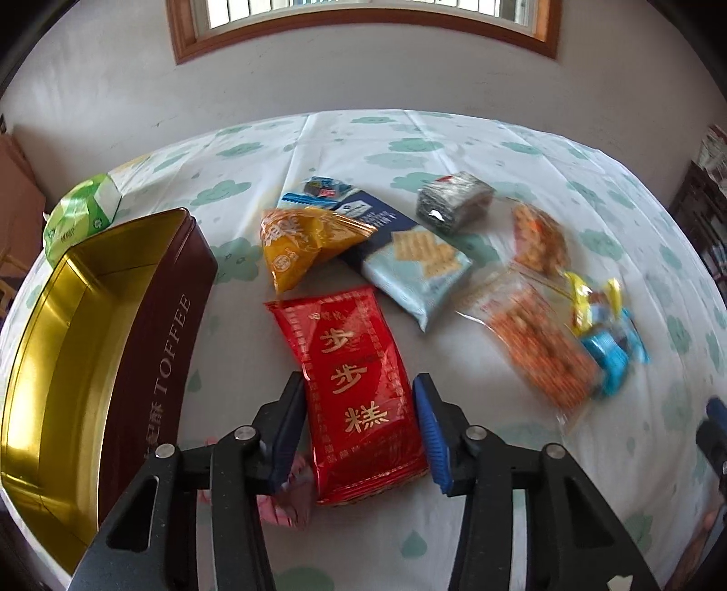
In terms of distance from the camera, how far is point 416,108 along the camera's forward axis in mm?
885

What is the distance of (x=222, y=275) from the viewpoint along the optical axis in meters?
0.181

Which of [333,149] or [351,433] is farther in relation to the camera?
[333,149]

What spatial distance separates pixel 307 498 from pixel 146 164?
0.594m

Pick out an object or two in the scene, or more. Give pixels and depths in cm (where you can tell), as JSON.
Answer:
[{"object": "brown toffee tin", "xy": [91, 346]}, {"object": "grey packet", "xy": [455, 199], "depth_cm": 18.1}, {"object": "pink wrapper", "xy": [291, 500], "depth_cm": 8.2}, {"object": "orange packet", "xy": [300, 240], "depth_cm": 14.9}, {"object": "red snack packet", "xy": [359, 391], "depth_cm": 10.4}, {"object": "blue cracker pack", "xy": [409, 254], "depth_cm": 16.4}]

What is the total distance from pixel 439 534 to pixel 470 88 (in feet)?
4.118

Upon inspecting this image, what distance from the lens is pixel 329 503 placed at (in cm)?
8.5

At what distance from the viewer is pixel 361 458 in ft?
0.297

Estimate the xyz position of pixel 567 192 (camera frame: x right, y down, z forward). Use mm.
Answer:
(252, -144, 252)

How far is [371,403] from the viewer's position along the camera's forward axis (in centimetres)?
10.1

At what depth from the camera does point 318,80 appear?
78.5cm

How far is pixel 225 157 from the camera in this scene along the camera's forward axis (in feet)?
1.016

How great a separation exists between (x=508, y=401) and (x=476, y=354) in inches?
1.24

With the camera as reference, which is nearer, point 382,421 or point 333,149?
point 382,421

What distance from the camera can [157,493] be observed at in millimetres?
45

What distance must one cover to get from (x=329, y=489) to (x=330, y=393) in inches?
1.48

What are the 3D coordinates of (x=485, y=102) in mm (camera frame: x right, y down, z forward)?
(502, -841, 824)

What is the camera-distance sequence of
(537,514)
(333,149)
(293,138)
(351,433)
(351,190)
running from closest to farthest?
(537,514)
(351,433)
(351,190)
(333,149)
(293,138)
